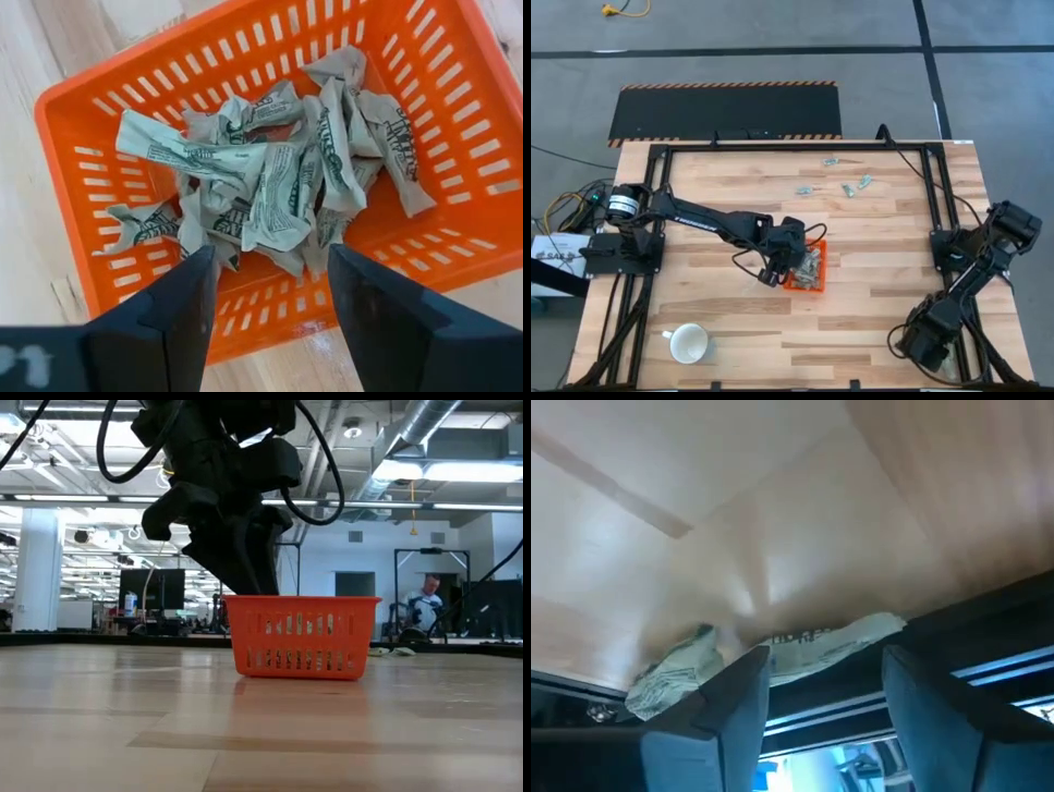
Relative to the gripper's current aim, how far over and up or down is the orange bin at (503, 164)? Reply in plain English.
That's 73 mm right and 28 mm up.
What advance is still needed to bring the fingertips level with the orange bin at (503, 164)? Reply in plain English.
Estimated 13 mm.
